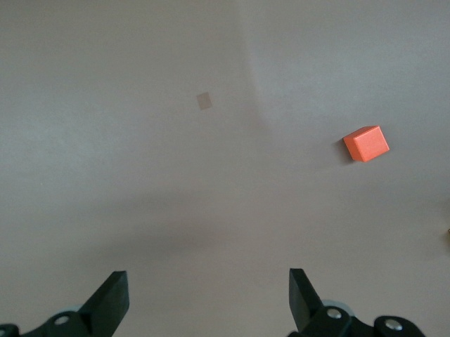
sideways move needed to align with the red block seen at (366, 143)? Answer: right: 25.2 cm
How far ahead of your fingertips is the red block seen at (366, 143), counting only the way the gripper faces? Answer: 31.6 cm
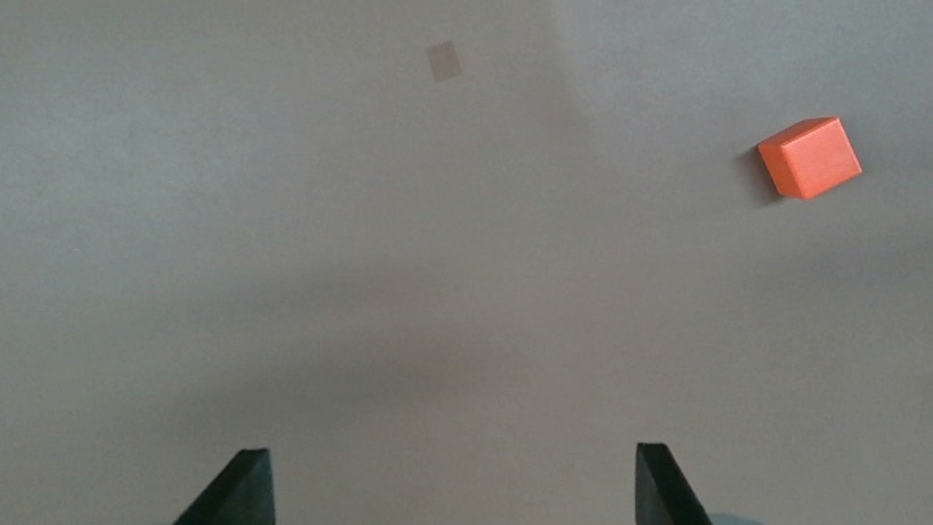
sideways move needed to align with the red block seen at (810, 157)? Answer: right: 25.2 cm
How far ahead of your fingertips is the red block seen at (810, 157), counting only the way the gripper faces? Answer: 31.5 cm
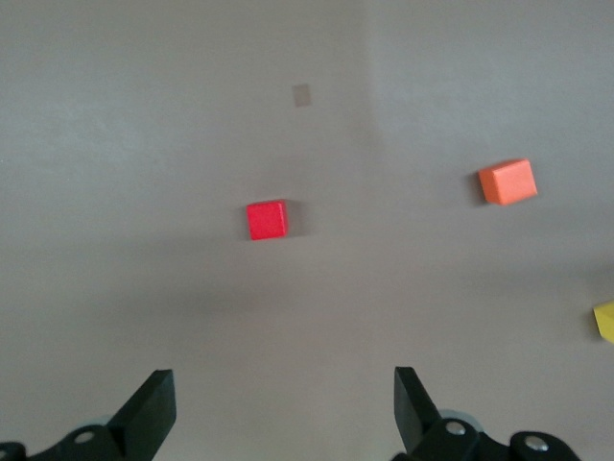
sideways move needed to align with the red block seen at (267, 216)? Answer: left: 4.9 cm
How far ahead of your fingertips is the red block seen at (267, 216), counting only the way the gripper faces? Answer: 35.2 cm
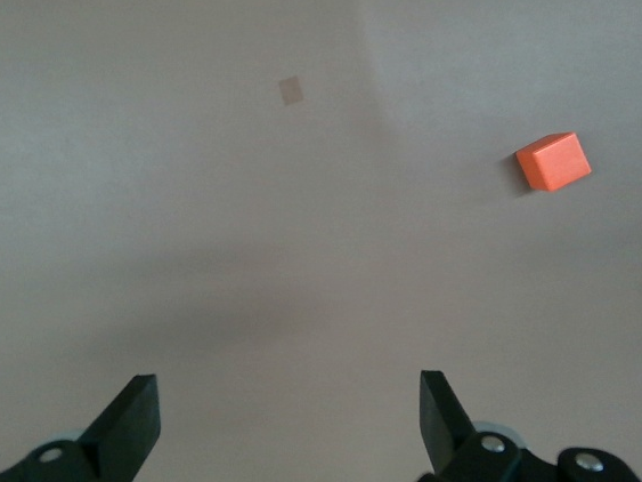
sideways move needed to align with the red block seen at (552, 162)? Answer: right: 26.0 cm
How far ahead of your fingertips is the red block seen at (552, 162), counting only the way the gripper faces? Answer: 31.7 cm
